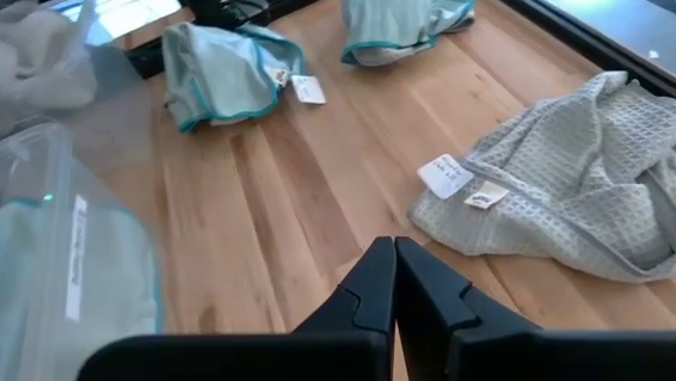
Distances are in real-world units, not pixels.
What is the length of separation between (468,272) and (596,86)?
0.674 ft

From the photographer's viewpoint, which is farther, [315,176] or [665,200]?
[315,176]

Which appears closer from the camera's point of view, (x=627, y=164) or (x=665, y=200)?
(x=665, y=200)

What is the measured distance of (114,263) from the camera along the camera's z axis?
0.331m

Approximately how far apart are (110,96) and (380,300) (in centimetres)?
53.2

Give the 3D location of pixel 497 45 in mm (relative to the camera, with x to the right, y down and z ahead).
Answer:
(198, -179, 464)

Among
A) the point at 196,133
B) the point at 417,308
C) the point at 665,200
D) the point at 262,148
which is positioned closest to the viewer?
the point at 417,308

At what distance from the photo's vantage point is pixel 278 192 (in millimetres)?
425

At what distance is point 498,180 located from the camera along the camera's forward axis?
1.068 ft

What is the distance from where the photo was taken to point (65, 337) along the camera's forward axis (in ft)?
0.791

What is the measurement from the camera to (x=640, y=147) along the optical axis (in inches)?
11.72

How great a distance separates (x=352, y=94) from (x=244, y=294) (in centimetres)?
26.8

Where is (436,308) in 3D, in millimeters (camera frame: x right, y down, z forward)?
(17, 20, 65)

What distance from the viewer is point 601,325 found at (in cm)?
26.9

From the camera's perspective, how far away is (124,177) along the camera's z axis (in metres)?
0.508

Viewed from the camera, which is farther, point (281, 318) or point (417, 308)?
point (281, 318)

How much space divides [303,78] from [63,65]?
0.827 feet

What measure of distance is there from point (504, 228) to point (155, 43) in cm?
62.3

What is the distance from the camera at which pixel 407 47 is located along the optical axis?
0.463 m

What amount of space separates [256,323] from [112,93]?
13.87 inches

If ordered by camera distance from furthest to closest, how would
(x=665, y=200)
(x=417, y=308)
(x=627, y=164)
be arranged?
(x=627, y=164)
(x=665, y=200)
(x=417, y=308)

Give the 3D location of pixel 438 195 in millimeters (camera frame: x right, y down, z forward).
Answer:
(90, 4, 339)

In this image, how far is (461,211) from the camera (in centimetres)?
32.3
